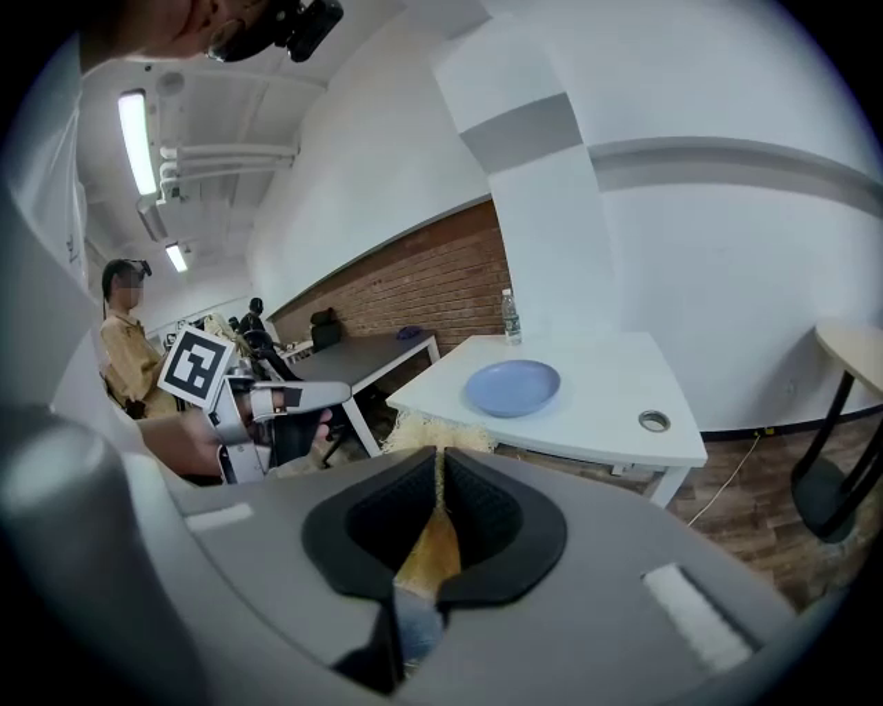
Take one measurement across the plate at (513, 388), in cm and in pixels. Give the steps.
Actual size ≈ 23.5 cm
Edge pixels: (465, 389), (558, 389)
Size in the image = 558 - 465 = 93 px
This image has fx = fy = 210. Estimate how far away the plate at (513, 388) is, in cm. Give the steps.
Distance = focal length · actual size / size in the image = 210 · 23.5 / 93 = 53.1 cm
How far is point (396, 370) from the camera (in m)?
1.925
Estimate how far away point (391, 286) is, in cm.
154.9
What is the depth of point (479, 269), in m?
1.113
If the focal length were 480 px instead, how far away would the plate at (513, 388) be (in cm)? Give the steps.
Distance = focal length · actual size / size in the image = 480 · 23.5 / 93 = 121.3 cm
